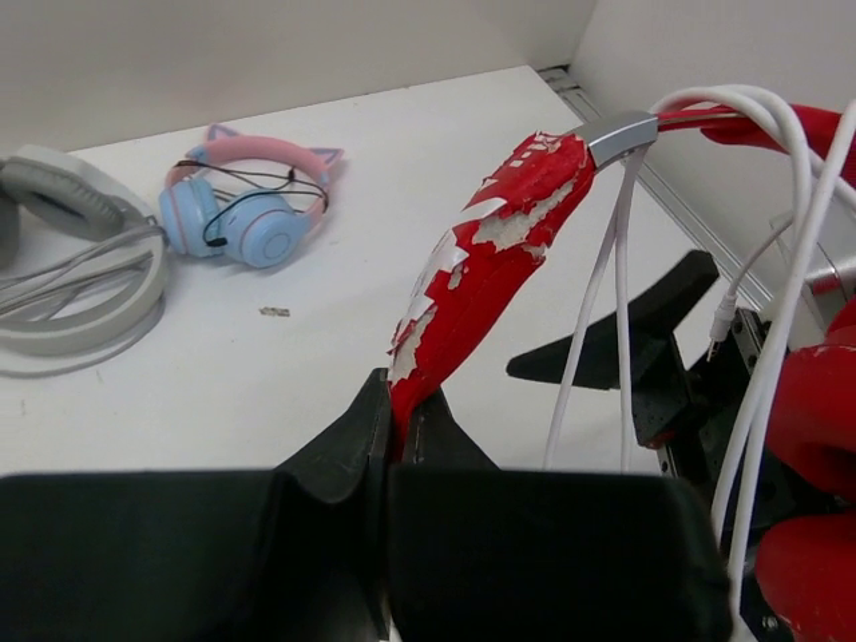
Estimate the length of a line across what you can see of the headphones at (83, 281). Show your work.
Actual size ≈ 18.4 cm
Opposite edges: (83, 162), (83, 351)
Size in the image = 351 - 162 = 189 px
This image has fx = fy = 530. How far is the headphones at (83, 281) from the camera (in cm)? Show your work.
Depth = focal length × actual size / size in the image = 530 × 18.4 / 189 = 51.6 cm
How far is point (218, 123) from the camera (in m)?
0.656
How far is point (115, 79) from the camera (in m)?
0.585
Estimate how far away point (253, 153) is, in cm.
65.4
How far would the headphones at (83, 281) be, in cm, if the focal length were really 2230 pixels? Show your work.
Depth = focal length × actual size / size in the image = 2230 × 18.4 / 189 = 217.1 cm
